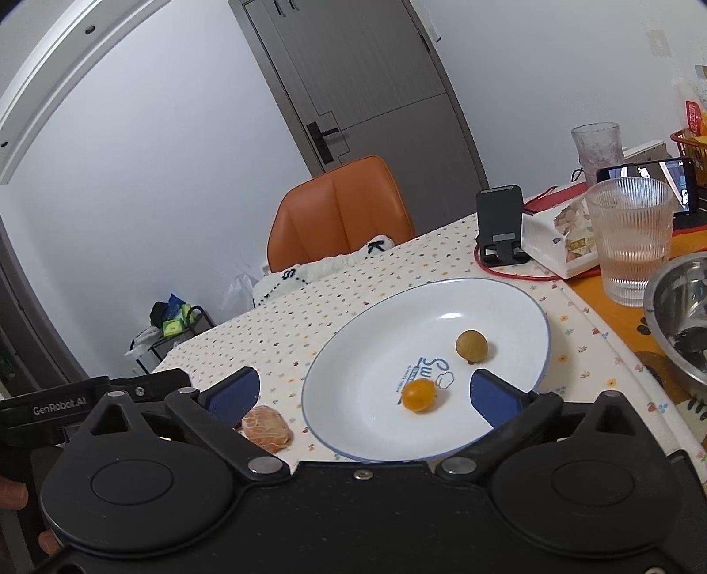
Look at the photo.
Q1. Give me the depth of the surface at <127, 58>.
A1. The camera is 48.5in from the surface at <127, 58>.

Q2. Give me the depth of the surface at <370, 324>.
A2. The camera is 13.2in from the surface at <370, 324>.

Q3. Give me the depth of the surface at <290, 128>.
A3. The camera is 60.9in from the surface at <290, 128>.

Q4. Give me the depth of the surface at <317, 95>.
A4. The camera is 58.4in from the surface at <317, 95>.

